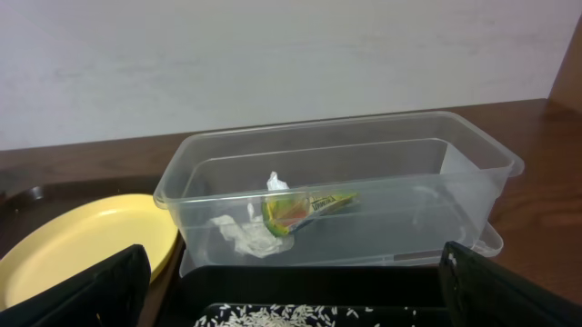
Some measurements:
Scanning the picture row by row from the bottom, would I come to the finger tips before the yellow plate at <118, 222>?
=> Yes.
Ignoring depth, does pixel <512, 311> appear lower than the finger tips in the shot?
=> Yes.
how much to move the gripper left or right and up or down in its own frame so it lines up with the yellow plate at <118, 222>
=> Left 22.3 centimeters and down 15.8 centimeters.
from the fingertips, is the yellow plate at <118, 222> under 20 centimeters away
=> No.
